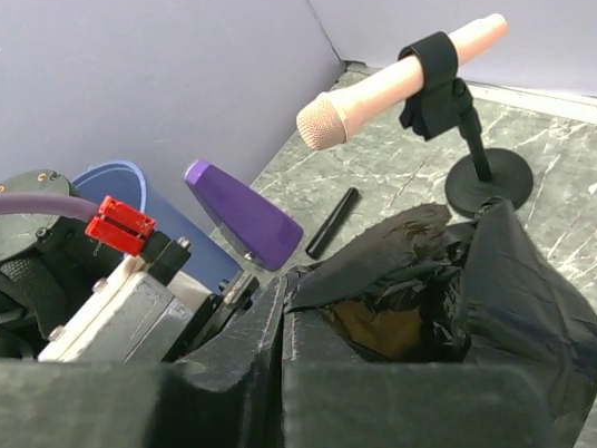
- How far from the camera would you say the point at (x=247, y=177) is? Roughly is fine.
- 87 cm
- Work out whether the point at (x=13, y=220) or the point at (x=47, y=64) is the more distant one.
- the point at (x=47, y=64)
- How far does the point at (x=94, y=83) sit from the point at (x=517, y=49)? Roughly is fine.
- 61 cm
